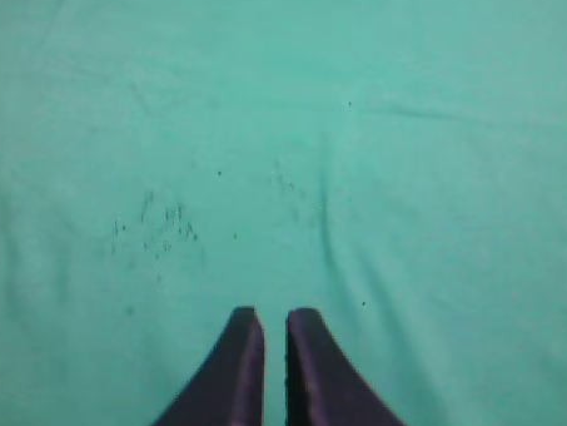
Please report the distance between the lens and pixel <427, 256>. 32.4 centimeters, roughly.
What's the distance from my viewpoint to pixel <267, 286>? Around 32.3 centimeters.
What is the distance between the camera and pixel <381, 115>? It's 37.1 centimeters away.
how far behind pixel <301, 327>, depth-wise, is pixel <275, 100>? Around 27.8 centimeters deeper.
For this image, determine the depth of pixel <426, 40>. Close to 39.8 centimeters.
